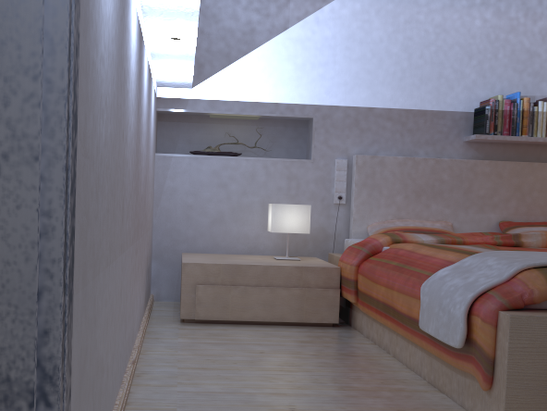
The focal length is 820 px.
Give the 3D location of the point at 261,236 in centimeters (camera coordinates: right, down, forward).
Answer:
(-8, 20, 534)

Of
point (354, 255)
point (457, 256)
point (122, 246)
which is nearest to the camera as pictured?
point (122, 246)

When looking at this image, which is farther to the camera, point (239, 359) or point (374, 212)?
point (374, 212)

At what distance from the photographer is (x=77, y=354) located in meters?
1.42

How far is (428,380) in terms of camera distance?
10.2 feet

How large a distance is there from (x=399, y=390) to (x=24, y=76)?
2126 mm

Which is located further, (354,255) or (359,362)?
(354,255)

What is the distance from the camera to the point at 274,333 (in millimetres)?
4125

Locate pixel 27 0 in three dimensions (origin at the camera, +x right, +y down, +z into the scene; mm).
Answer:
(-350, -290, 1175)

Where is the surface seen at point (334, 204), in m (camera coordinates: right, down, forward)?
(0.40, -0.01, 5.40)

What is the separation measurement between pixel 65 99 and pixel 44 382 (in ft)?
1.37

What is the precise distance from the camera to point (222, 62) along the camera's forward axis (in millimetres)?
5310

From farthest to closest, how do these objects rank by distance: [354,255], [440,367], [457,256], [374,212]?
[374,212] > [354,255] > [457,256] > [440,367]

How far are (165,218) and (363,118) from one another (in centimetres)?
144

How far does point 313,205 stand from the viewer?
17.7ft

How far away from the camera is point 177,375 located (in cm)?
302

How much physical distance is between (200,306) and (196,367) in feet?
3.89

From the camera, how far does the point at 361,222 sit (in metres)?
5.31

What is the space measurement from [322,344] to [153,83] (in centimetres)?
182

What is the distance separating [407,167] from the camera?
534cm

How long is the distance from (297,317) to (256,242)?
1.03m

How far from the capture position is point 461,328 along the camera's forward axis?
2566mm

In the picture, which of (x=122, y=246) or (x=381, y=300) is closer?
(x=122, y=246)
